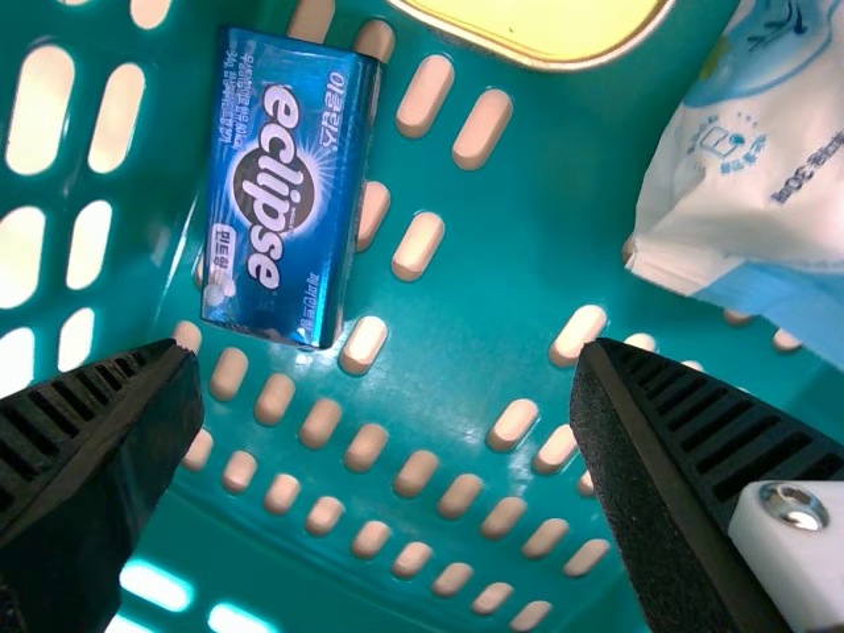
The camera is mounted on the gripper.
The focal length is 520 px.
The way the white packet must go, vertically in the frame, to land at the blue rectangular box located at (294, 111) is up.
To place the white packet at the blue rectangular box located at (294, 111), the robot would have to move it horizontally to the left in the image.
